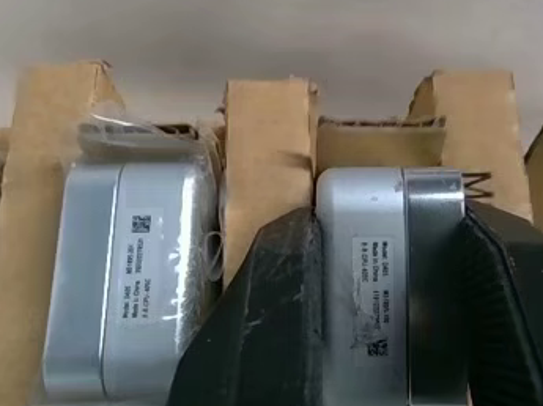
The distance of the surface at 57,24 from the surface at 433,96 is about eleven centimetres.
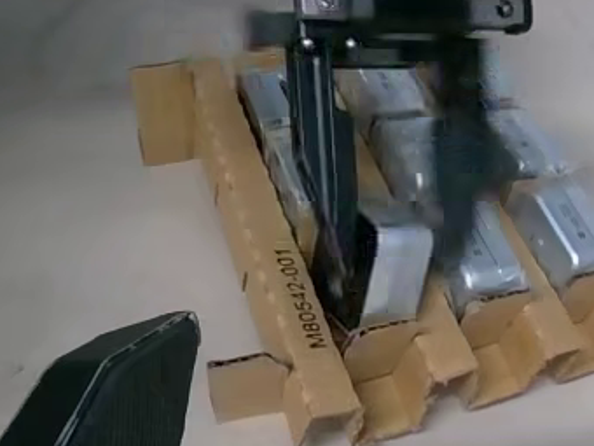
The distance of the surface at 425,160 from the surface at 570,401 is about eleven centimetres.
